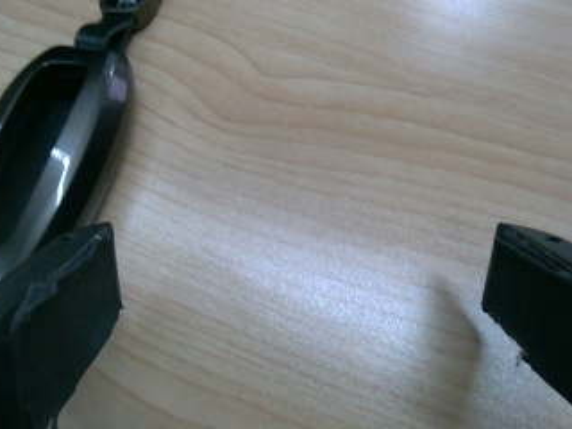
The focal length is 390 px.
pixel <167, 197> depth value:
5 inches
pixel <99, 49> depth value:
5 inches
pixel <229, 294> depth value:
4 inches
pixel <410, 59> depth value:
6 inches
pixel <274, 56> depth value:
6 inches
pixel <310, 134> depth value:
5 inches
